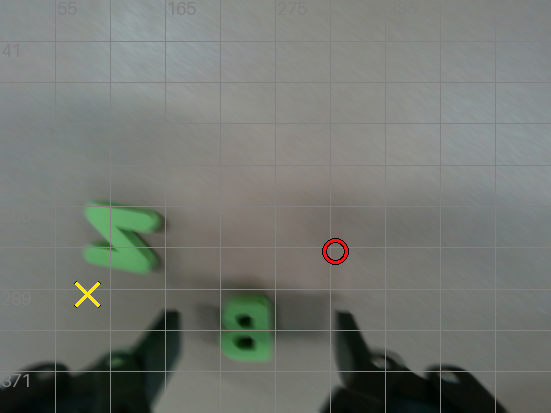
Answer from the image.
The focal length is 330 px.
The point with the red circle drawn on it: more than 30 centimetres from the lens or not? No
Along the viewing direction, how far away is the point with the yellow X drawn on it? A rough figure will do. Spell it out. Seventeen centimetres
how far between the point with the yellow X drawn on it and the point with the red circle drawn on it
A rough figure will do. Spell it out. Thirteen centimetres
